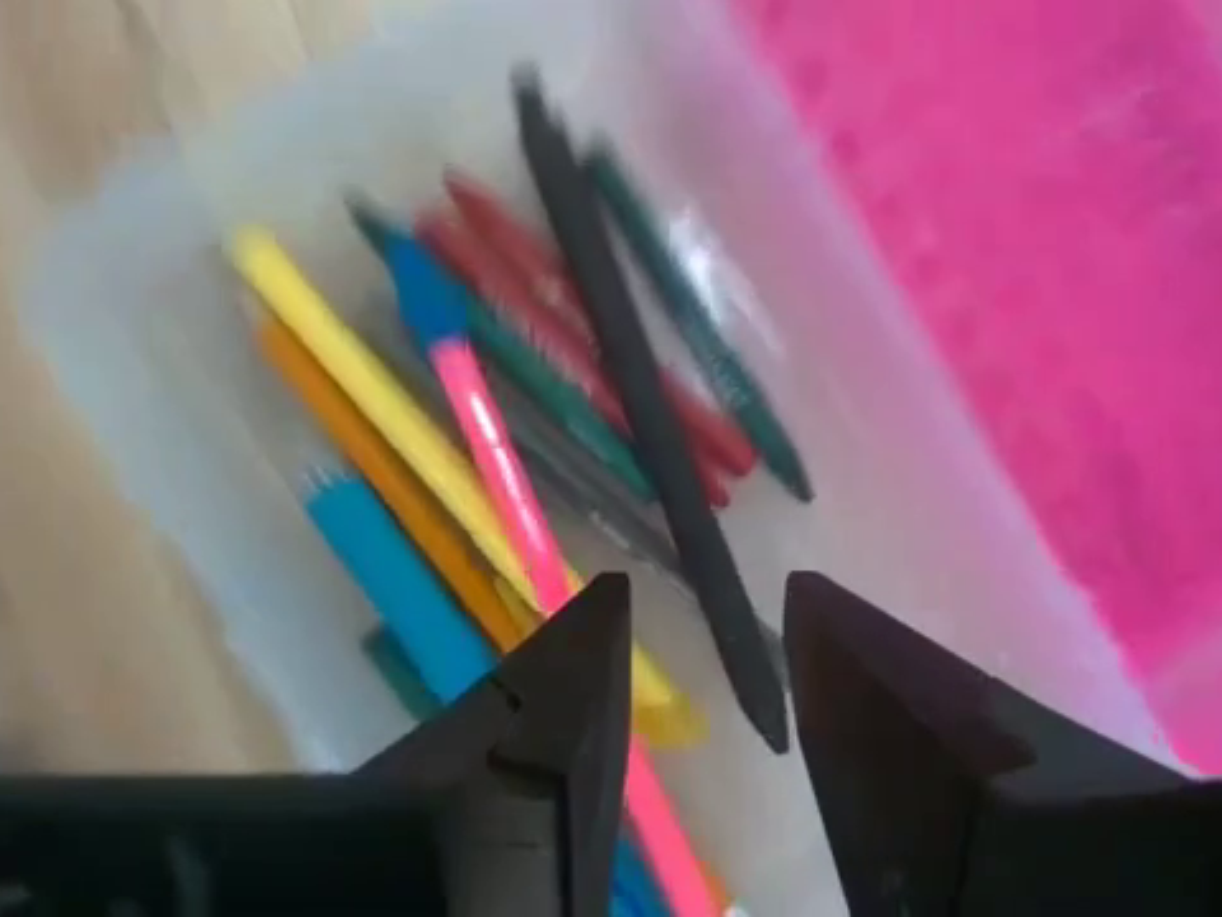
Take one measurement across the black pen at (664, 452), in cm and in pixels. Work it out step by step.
True span ~ 15.7 cm
Edges: (519, 72), (780, 753)
Apparent span = sqrt((780 - 519)**2 + (753 - 72)**2) = 729 px
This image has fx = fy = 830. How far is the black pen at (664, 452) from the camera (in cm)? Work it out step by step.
Depth = focal length * true span / apparent span = 830 * 15.7 / 729 = 17.9 cm
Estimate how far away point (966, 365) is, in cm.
19.1
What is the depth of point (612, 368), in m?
0.168
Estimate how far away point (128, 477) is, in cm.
16.9
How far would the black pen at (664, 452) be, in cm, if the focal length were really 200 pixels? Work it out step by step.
Depth = focal length * true span / apparent span = 200 * 15.7 / 729 = 4.3 cm
